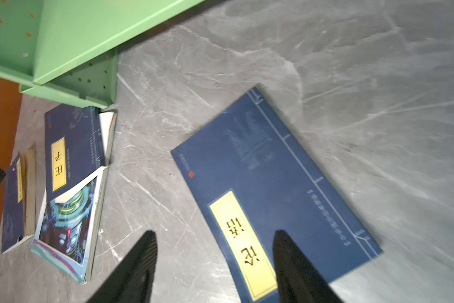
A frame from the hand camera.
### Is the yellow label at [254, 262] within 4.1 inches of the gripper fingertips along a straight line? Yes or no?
no

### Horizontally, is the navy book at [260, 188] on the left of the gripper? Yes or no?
no

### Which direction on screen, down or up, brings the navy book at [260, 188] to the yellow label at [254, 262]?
down

